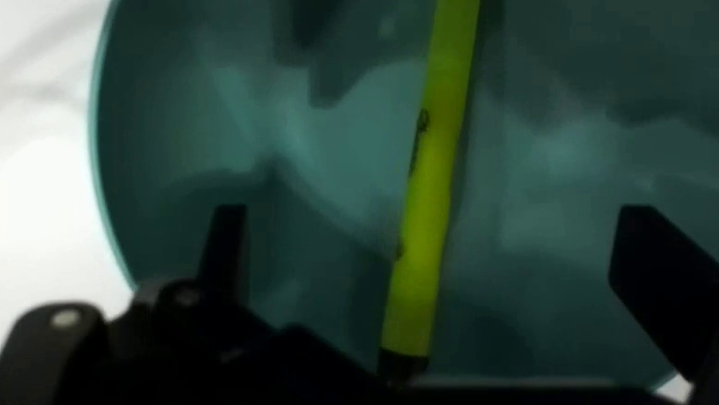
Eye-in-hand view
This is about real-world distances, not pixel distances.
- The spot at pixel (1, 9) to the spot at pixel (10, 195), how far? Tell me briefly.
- Somewhere around 59 mm.
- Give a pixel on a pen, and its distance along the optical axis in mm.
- (449, 77), 191 mm
